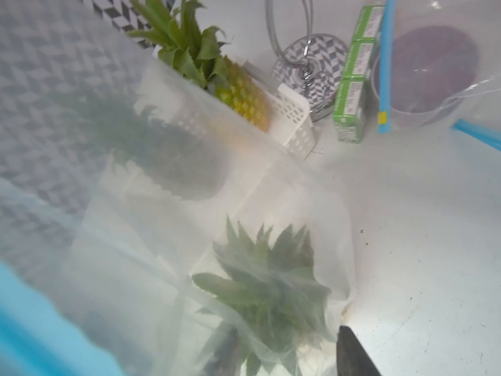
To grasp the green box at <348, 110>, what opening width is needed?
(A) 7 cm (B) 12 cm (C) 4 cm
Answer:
C
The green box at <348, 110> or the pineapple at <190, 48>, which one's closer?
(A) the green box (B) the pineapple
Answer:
B
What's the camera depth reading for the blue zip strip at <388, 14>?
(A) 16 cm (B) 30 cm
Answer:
B
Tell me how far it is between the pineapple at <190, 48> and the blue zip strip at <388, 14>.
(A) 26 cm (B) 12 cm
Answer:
A
